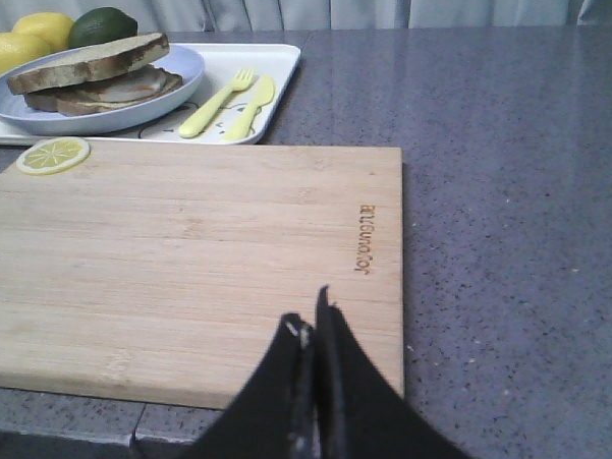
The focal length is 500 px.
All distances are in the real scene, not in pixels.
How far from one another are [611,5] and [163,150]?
2.053 feet

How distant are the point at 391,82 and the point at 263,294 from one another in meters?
0.362

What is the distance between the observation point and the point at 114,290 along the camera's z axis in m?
0.302

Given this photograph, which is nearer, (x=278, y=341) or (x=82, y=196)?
(x=278, y=341)

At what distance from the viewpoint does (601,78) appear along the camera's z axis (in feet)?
1.775

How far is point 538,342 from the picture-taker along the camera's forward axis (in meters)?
0.276

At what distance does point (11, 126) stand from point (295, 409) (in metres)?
0.550

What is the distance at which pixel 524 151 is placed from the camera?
0.433 meters

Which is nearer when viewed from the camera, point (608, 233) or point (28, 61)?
point (608, 233)

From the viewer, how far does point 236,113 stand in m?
0.515

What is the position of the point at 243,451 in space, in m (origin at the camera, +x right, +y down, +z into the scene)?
(-0.008, 0.028, 0.065)

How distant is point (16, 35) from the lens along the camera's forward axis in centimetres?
59.7

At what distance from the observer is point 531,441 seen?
23.4 cm

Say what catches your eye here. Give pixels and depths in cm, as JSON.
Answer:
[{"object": "bread", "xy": [88, 62], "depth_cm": 45.7}, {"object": "bamboo cutting board", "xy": [185, 255], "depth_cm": 32.3}]

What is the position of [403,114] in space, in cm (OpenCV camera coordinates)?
(9.8, -11.6, 50.1)

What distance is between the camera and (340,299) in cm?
28.5

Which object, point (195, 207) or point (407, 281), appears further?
point (195, 207)

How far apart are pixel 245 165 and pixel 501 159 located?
0.705 ft
